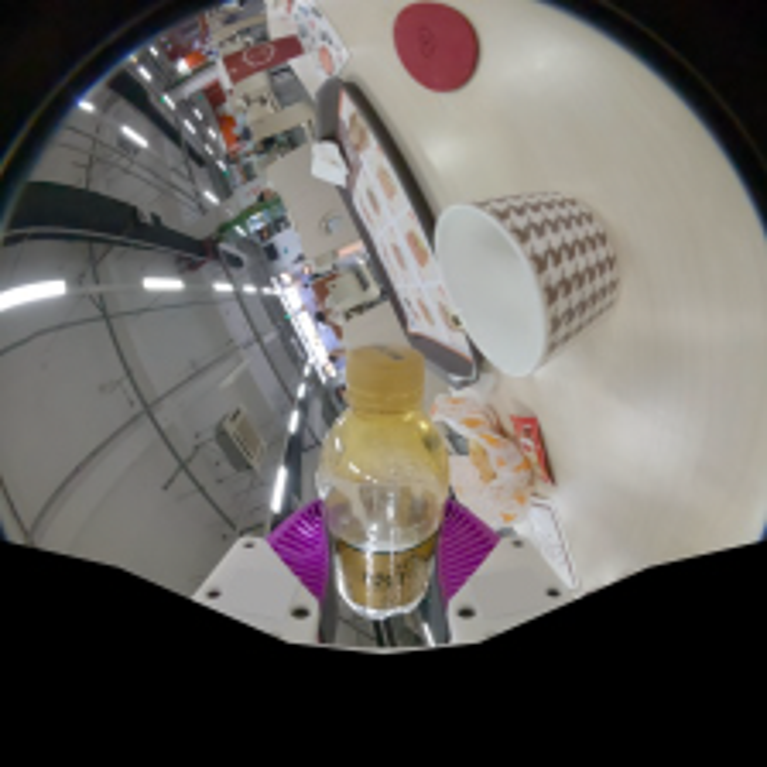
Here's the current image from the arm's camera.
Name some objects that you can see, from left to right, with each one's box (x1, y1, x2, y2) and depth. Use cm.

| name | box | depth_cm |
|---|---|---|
| white napkin | [312, 140, 349, 185] | 38.4 |
| crumpled food wrapper | [431, 394, 534, 527] | 29.5 |
| patterned paper cup | [435, 192, 620, 377] | 12.6 |
| red sauce packet | [510, 414, 555, 483] | 25.6 |

